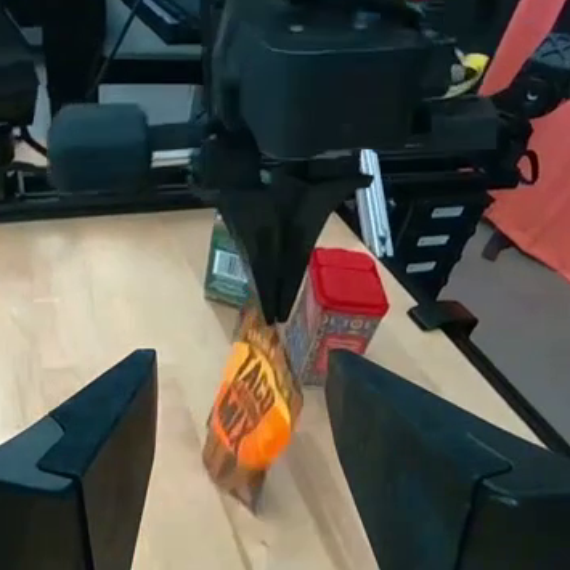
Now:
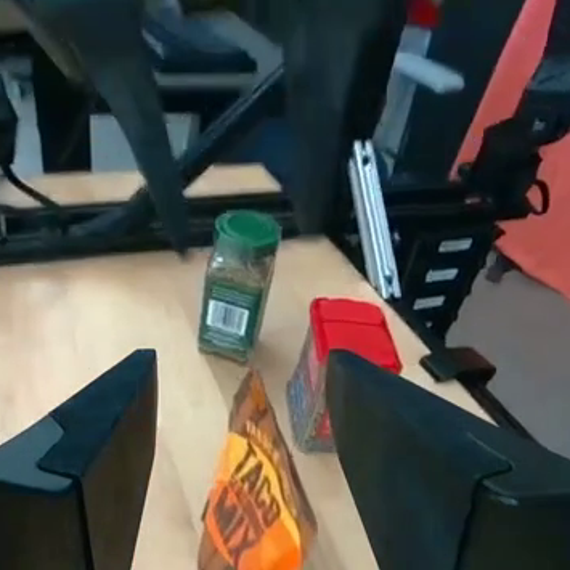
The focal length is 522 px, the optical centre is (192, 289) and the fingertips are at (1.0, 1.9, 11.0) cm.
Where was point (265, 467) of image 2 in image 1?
[263, 364]
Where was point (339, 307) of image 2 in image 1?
[335, 255]
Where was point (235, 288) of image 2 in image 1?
[239, 244]
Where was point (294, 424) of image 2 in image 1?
[292, 355]
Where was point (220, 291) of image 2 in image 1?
[225, 243]
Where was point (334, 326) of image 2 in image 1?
[329, 270]
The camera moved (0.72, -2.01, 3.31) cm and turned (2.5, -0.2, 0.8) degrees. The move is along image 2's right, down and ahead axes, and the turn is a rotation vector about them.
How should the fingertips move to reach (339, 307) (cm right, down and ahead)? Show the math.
Same point in image 1: (335, 255)
Lens distortion: small
Without the rotation = (335, 255) rotated by (-2.5, 0.2, -0.8) degrees = (336, 276)
Parallax in y = 276 - 307 = -31 px
Pixels from centre = 276 - 289 = -13 px
Depth = (focal length * move down - pixels from centre * move ahead) / parallax = (522 * (-2.01) - (-13) * 3.31) / (-31) = (-1049.22 - (-43.03)) / (-31) = -1006.19 / (-31) = 32.5 cm
Right of the camera = (x - centre x) * depth / focal length = (339 - 192) * 32.5 / 522 = 9.2 cm
Down from the camera = (y - centre y) * depth / focal length = (307 - 289) * 32.5 / 522 = 1.1 cm
From the fingertips = (right, down, depth) - fingertips = (9.2, 1.1, 32.5) - (1.0, 1.9, 11.0) = (8.2, -0.8, 21.5) cm
If I closed now, would that point be between the fingertips? no
